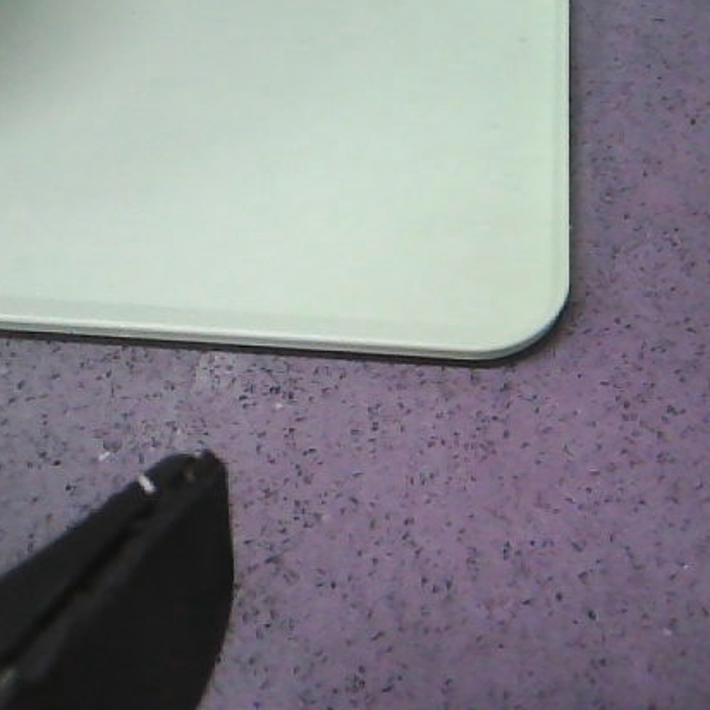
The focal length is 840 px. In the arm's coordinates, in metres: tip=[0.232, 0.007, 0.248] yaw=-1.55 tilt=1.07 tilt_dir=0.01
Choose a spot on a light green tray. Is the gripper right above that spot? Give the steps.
Light green tray: at (229, 134)
Spot straight below the gripper: below the picture
Gap right in the picture ~ -0.109 m
Gap up in the picture ~ 0.239 m
Picture right, in the arm's axes = (cos(yaw), sin(yaw)) = (cos(-1.55), sin(-1.55)) = (0.021, -1.000)
Picture up, in the arm's axes = (-sin(yaw), cos(yaw)) = (1.000, 0.021)
Move = gap right * picture right + gap up * picture up = -0.109 * (0.021, -1.000) + 0.239 * (1.000, 0.021) = (0.237, 0.114) m
Target = tip + move = (0.232, 0.007) + (0.237, 0.114) = (0.469, 0.121) m
Length of the move = sqrt(0.237**2 + 0.114**2) = 0.263 m
Lined up (within 0.02 m)? 0.263 >= 0.02, so no
